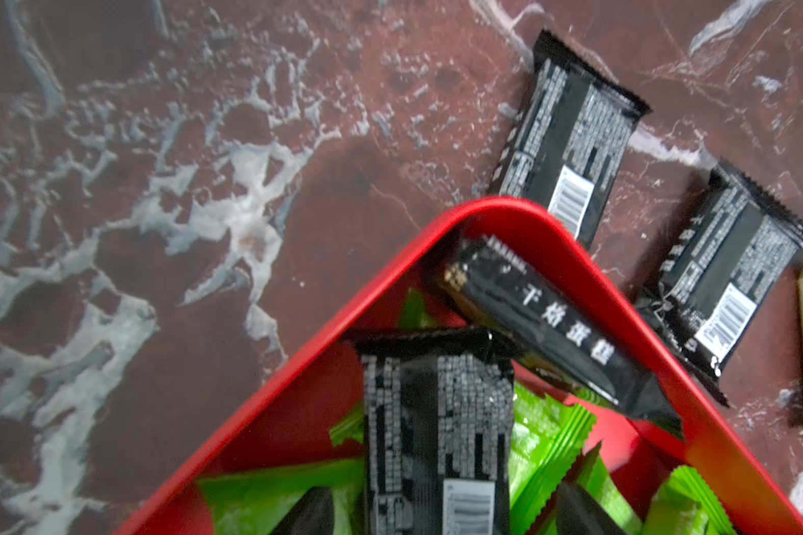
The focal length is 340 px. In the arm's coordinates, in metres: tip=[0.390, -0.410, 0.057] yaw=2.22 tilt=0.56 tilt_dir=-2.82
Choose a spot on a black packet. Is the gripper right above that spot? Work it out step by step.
Black packet: at (432, 424)
Where the gripper would land: (441, 494)
Error right in the image ≈ -0.003 m
Error up in the image ≈ 0.020 m
Image right, in the arm's axes = (cos(yaw), sin(yaw)) = (cos(2.22), sin(2.22)) = (-0.605, 0.797)
Image up, in the arm's axes = (-sin(yaw), cos(yaw)) = (-0.797, -0.605)
Move = error right · image right + error up · image up = -0.003 · (-0.605, 0.797) + 0.020 · (-0.797, -0.605) = (-0.014, -0.014) m
Target = tip + move = (0.390, -0.410) + (-0.014, -0.014) = (0.376, -0.424) m
Length of the move = √((-0.014)² + (-0.014)²) = 0.01980 m
Lined up (within 0.02 m)? 0.01980 < 0.02, so yes
